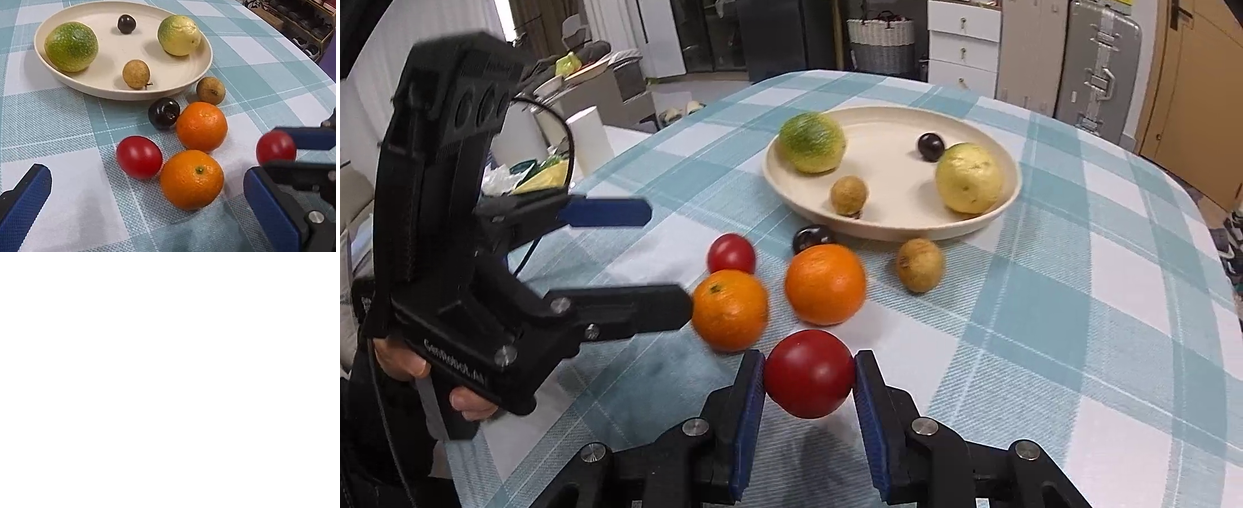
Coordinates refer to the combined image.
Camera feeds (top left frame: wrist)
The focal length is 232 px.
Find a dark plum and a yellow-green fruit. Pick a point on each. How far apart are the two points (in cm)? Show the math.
Dark plum: pixel (163, 113), depth ≈ 21.3 cm
Yellow-green fruit: pixel (179, 35), depth ≈ 28.5 cm
Offset in the image plane ≈ 9.8 cm
Depth offset = 28.5 - 21.3 = 7.2 cm
Total distance = √(offset in the image plane² + depth offset²) = √(9.8² + 7.2²) = 12.2 cm
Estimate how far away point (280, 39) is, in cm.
48.7
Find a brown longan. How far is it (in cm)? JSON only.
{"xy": [210, 90], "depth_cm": 24.8}
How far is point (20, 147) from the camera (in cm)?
18.3
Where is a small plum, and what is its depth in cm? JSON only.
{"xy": [126, 23], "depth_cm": 33.4}
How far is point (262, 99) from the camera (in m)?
0.295
